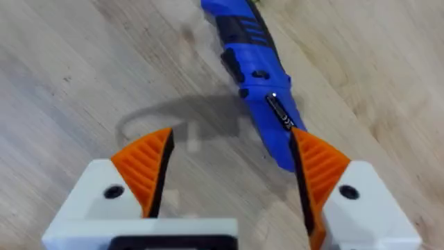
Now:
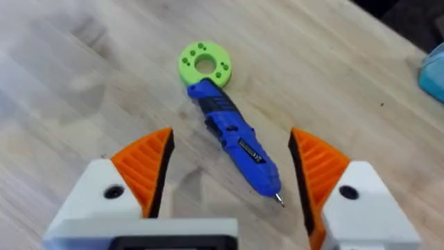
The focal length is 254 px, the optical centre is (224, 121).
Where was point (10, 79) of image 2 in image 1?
out of view
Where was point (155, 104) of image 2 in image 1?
[148, 11]
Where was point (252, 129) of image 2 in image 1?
[289, 78]
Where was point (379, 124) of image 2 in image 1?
out of view
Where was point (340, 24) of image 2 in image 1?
out of view
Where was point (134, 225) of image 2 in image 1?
on the gripper
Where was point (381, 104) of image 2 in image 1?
out of view
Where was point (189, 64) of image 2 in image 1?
out of view
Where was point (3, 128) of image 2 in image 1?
out of view
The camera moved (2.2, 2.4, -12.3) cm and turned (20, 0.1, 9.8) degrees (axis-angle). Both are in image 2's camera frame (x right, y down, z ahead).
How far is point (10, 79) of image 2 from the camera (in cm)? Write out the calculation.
Same point in image 1: out of view, so can't triangulate
Estimated depth ≈ 39.0 cm
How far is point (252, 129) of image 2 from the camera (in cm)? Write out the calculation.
Same point in image 1: (289, 78)
Lens distortion: small
Without the rotation = (289, 78) rotated by (-20, -0.1, -9.8) degrees = (288, 157)
Disparity in x = 288 - 252 = 36 px
Pixels from centre = 288 - 224 = 64 px
Depth = (focal length × move right - pixels from centre × move ahead) / disparity = (254 × 2.2 - 64 × (-12.3)) / 36 = (558.8 - (-787.2)) / 36 = 1346 / 36 = 37.4 cm
